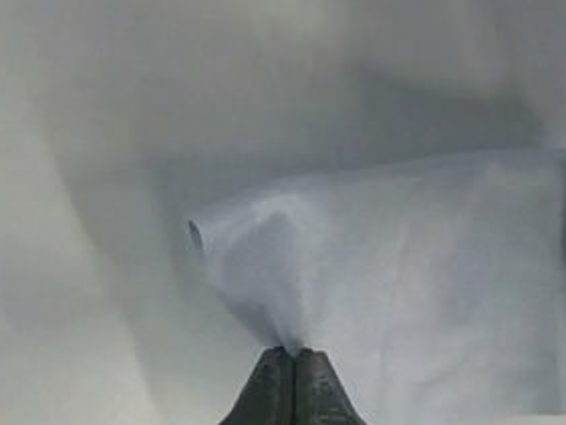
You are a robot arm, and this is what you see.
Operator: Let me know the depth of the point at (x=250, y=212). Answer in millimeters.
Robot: Roughly 147 mm from the viewpoint.
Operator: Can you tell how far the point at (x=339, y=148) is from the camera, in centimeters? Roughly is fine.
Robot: The camera is 19 cm from the point at (x=339, y=148).
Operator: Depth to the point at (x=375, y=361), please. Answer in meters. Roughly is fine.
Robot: The camera is 0.19 m from the point at (x=375, y=361).
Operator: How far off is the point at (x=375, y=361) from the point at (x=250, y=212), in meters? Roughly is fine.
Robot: Estimated: 0.06 m.
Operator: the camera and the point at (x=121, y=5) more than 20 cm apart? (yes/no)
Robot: no
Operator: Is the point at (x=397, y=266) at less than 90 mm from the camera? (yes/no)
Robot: no
